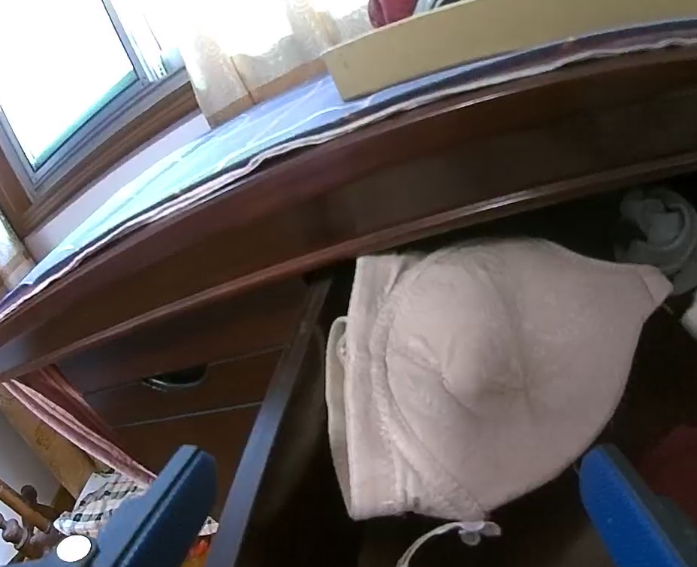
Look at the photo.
The spot at pixel [466, 228] closer than 0.5 m to the lens?
[A] Yes
[B] No
A
How much farther into the scene does the spot at pixel [119, 268] lie than the spot at pixel [578, 151]?
[A] 0.05 m
[B] 0.11 m
[C] 0.08 m
[D] 0.15 m
C
depth from camera for the spot at pixel [220, 281]
[A] 0.12 m
[B] 0.24 m
B
Which lies at the greater depth: the spot at pixel [3, 309] or the spot at pixel [178, 227]?
[A] the spot at pixel [178, 227]
[B] the spot at pixel [3, 309]
B
The spot at pixel [278, 238] is how far from the camera?
[A] 0.21 m
[B] 0.42 m
[C] 0.82 m
[D] 0.11 m
A
